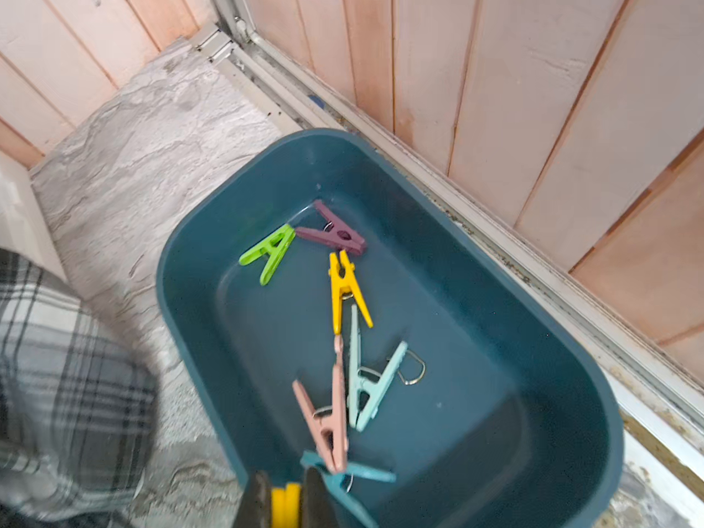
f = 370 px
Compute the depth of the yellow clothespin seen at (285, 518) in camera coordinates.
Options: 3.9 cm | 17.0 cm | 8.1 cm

8.1 cm

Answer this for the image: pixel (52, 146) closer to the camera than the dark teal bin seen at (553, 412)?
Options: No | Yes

No

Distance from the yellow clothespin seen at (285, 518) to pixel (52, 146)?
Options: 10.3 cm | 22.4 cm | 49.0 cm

49.0 cm

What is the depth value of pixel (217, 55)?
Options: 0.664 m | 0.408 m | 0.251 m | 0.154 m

0.408 m

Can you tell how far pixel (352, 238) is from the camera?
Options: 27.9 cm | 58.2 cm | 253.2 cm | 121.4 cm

27.9 cm

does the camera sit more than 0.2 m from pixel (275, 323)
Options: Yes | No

Yes

